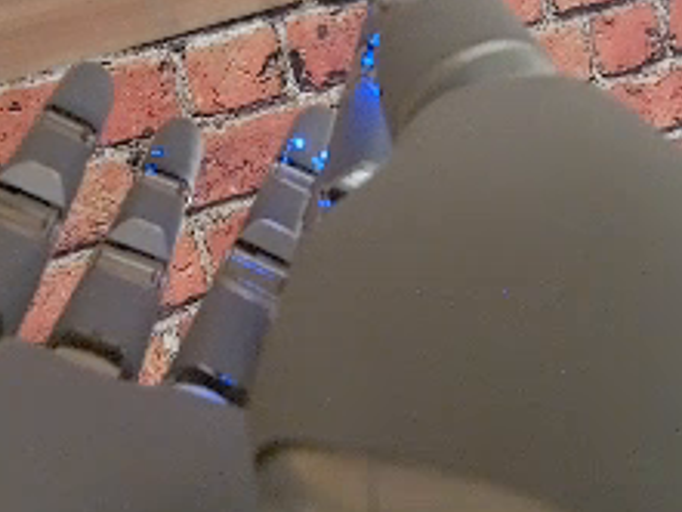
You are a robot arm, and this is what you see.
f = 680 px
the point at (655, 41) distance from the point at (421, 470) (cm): 80.8
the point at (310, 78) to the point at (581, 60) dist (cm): 29.5
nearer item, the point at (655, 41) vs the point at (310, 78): point at (310, 78)
